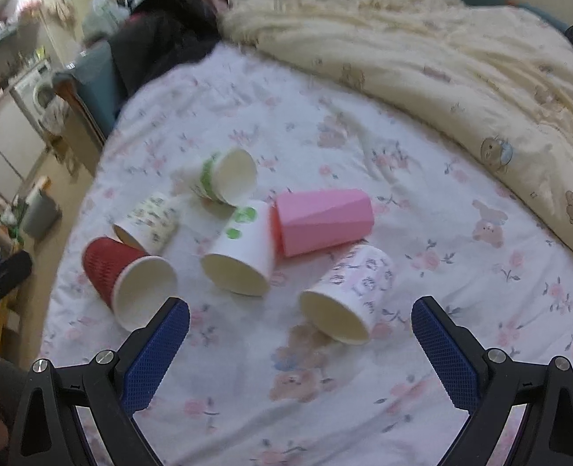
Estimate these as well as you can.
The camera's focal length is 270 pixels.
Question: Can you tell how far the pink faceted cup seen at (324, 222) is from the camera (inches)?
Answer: around 10.2 in

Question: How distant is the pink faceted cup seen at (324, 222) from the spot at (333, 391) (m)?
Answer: around 0.159 m

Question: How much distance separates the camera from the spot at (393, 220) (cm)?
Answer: around 30.1 cm

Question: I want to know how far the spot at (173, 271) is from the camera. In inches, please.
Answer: around 10.9 in

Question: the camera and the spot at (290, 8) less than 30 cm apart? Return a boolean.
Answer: false

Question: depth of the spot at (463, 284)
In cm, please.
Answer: around 23.6 cm

